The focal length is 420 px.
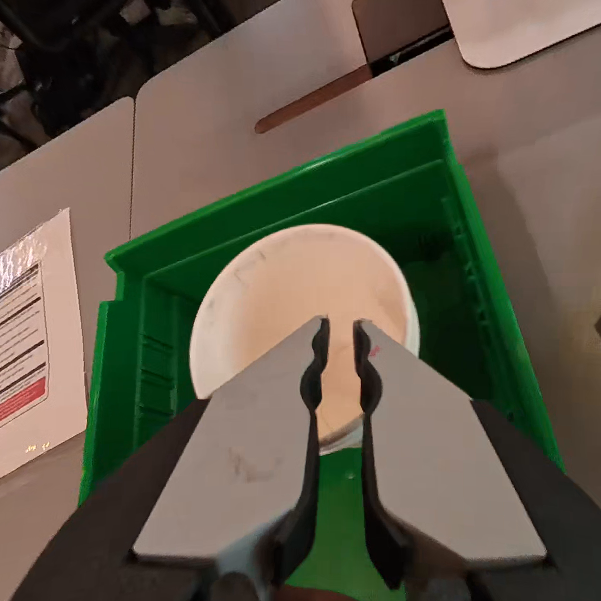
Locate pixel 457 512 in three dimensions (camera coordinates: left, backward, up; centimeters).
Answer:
(-2.7, -6.3, -3.6)

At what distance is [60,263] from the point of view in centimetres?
49.5

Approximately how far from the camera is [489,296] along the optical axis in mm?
159

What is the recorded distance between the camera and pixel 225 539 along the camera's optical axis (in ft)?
0.205

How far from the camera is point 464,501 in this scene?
6.5 cm

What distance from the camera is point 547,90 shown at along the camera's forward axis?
0.302 m

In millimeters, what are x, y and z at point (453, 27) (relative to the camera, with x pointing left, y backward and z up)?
(-130, -365, 217)

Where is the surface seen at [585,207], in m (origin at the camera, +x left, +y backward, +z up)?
(-0.180, -0.252, 0.055)

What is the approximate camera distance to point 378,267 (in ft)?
0.527

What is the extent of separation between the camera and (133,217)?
469 millimetres

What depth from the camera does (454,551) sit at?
0.186ft

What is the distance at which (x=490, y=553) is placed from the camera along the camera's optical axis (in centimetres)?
5.6
